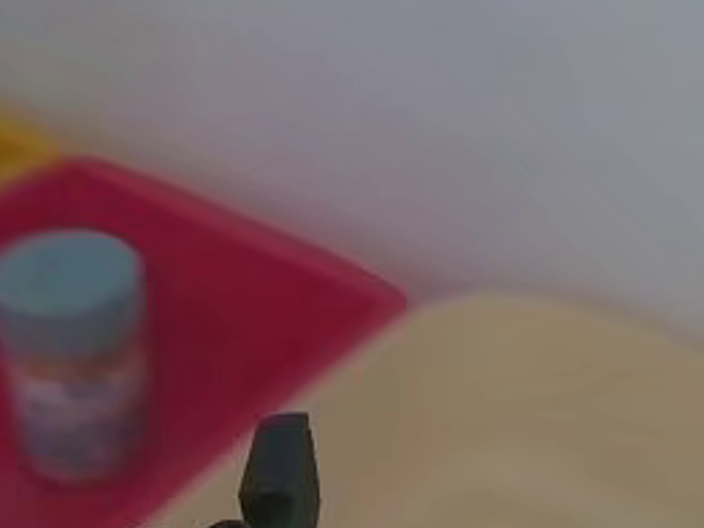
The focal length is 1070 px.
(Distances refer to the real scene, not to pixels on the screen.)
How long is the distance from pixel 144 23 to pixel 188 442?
7.43 inches

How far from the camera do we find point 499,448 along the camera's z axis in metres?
0.402

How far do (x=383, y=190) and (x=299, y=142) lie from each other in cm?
4.4

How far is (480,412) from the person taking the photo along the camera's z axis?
397 mm

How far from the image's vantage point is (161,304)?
455 millimetres

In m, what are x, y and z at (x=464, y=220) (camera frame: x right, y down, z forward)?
(0.045, -0.017, 0.417)

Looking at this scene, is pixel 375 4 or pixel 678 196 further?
pixel 375 4

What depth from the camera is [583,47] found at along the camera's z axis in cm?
35.2

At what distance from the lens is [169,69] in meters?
0.485

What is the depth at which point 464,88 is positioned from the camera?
1.280ft

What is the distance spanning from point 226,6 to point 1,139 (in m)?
0.113

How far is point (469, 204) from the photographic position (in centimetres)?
41.2

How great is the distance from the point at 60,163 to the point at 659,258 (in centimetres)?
24.7

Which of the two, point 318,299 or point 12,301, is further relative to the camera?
point 318,299

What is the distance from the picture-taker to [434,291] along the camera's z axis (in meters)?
0.441

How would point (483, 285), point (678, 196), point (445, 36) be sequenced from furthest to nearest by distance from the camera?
point (483, 285), point (445, 36), point (678, 196)

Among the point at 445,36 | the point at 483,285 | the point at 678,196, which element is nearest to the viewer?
the point at 678,196

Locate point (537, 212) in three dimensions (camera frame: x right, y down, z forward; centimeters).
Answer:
(7.0, -1.9, 39.4)

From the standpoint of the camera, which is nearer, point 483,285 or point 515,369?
point 515,369

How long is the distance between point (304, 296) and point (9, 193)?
0.414 feet

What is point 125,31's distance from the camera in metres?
0.493

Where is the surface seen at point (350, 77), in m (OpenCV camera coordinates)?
(0.000, -0.074, 0.422)

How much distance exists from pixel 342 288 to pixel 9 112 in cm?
26.6
